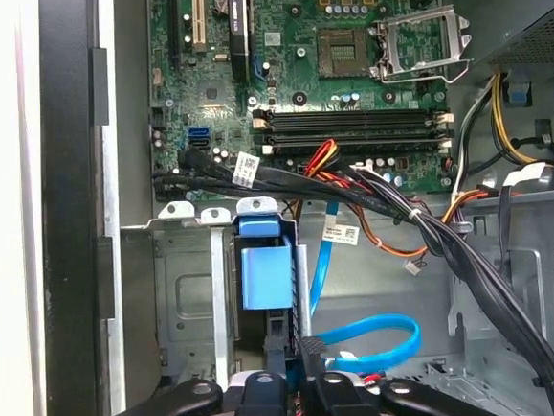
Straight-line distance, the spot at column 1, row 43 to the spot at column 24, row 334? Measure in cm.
24.2cm
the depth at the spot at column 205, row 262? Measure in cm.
30.9cm
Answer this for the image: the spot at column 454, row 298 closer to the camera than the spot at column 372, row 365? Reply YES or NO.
NO
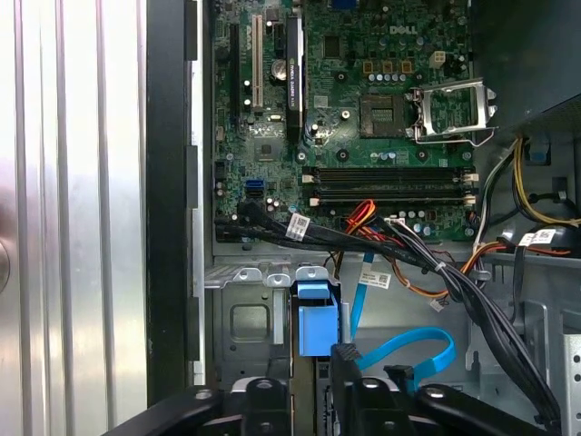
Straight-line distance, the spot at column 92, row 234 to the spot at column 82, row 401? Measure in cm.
16.1cm
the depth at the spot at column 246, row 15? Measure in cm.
33.8cm
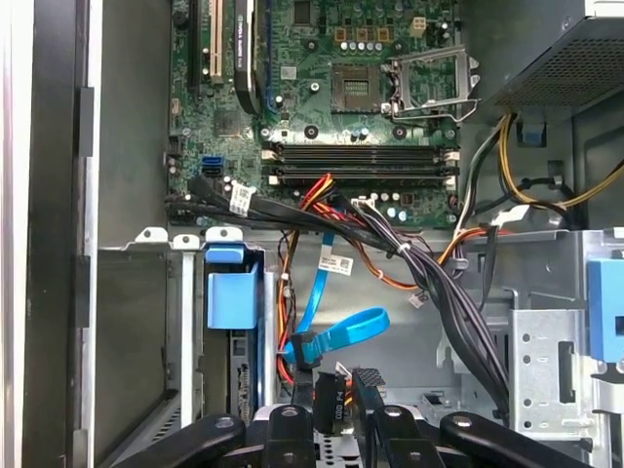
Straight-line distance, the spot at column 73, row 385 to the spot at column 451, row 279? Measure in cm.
21.5cm
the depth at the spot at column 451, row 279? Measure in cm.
25.1cm
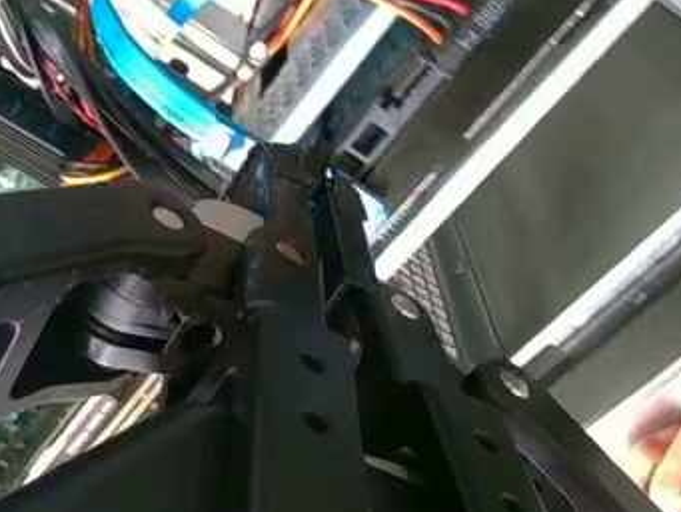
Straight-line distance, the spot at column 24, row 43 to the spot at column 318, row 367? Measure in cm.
19.6cm
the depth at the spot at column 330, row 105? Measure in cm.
19.1cm
